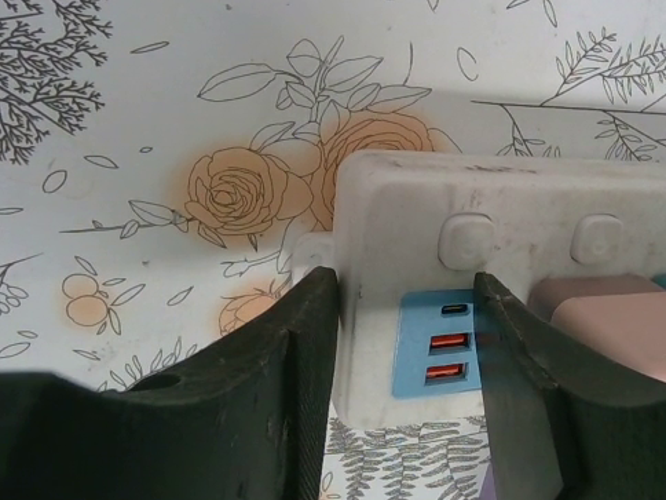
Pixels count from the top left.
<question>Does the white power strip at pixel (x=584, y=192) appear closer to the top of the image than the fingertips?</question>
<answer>Yes.</answer>
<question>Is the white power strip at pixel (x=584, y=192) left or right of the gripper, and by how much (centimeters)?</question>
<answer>5.1 cm to the right.</answer>
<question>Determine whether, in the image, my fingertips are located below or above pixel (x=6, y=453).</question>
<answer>Above.</answer>
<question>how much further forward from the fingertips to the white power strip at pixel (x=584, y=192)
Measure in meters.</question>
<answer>0.021 m.</answer>
